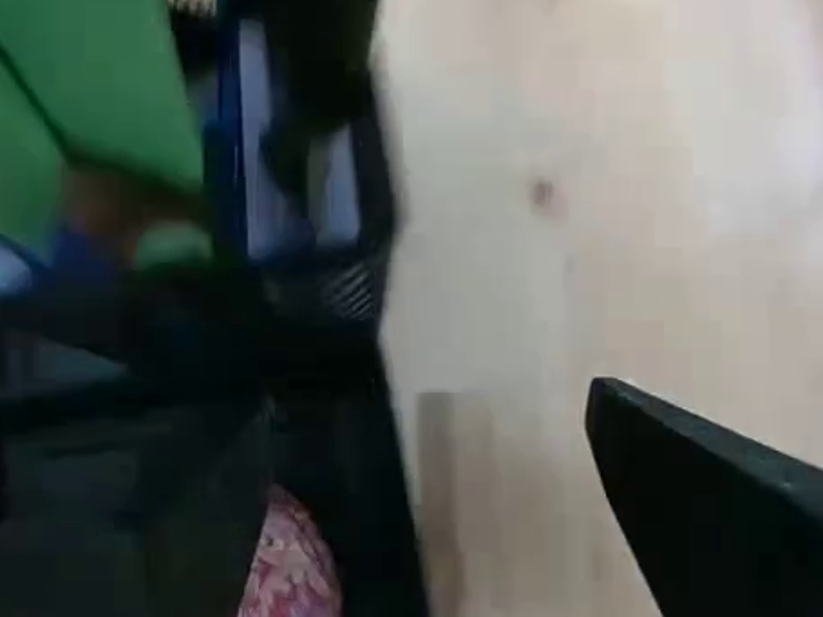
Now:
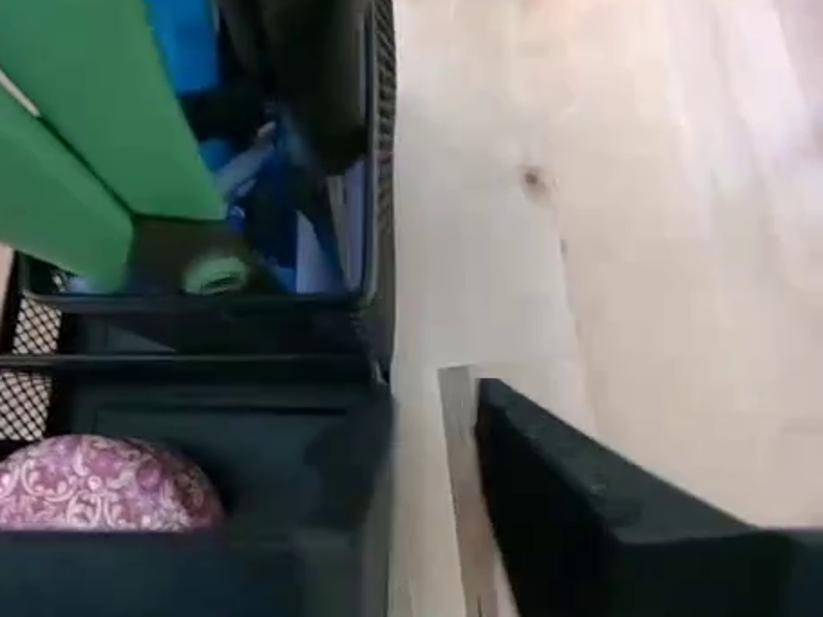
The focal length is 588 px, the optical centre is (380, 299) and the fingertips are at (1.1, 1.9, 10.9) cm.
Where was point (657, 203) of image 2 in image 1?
[672, 230]
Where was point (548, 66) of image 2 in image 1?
[570, 71]
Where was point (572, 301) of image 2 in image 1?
[574, 322]
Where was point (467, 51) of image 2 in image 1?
[485, 46]
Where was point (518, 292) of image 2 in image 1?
[514, 313]
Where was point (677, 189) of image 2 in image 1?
[695, 213]
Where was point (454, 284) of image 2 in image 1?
[446, 299]
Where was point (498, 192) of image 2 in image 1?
[503, 205]
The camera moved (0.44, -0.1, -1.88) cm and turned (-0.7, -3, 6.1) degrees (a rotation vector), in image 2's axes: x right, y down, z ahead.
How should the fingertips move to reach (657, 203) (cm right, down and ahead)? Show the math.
Same point in image 1: (672, 230)
Lens distortion: small
Corrected for the turn = (672, 230) rotated by (0.7, 3, -6.1) degrees = (702, 187)
Shift in x = 702 - 657 = 45 px
Pixels from centre = 702 - 380 = 322 px
Depth = (focal length * move right - pixels from centre * move ahead) / shift = (588 * 0.44 - 322 * (-1.88)) / 45 = (258.72 - (-605.36)) / 45 = 864.08 / 45 = 19.2 cm
Right of the camera = (x - centre x) * depth / focal length = (657 - 380) * 19.2 / 588 = 9.0 cm
Down from the camera = (y - centre y) * depth / focal length = (203 - 299) * 19.2 / 588 = -3.1 cm
From the fingertips = (right, down, depth) - fingertips = (9.0, -3.1, 19.2) - (1.1, 1.9, 10.9) = (7.9, -5.0, 8.3) cm
Between the fingers? no
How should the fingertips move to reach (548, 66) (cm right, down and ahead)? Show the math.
Same point in image 1: (570, 71)
Lens distortion: small
Corrected for the turn = (570, 71) rotated by (0.7, 3, -6.1) degrees = (579, 38)
Shift in x = 579 - 548 = 31 px
Pixels from centre = 579 - 380 = 199 px
Depth = (focal length * move right - pixels from centre * move ahead) / shift = (588 * 0.44 - 199 * (-1.88)) / 31 = (258.72 - (-374.12)) / 31 = 632.84 / 31 = 20.4 cm
Right of the camera = (x - centre x) * depth / focal length = (548 - 380) * 20.4 / 588 = 5.8 cm
Down from the camera = (y - centre y) * depth / focal length = (66 - 299) * 20.4 / 588 = -8.1 cm
From the fingertips = (right, down, depth) - fingertips = (5.8, -8.1, 20.4) - (1.1, 1.9, 10.9) = (4.7, -10.0, 9.5) cm
Between the fingers? no
